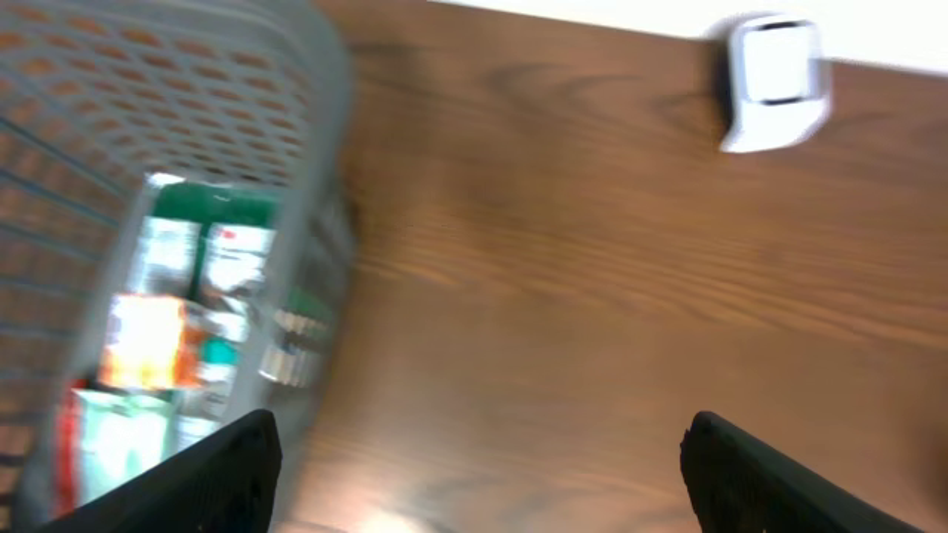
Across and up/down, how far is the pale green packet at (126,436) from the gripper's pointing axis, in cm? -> Go 29.6 cm left and 23.3 cm down.
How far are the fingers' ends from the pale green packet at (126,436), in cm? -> That's about 43.9 cm.
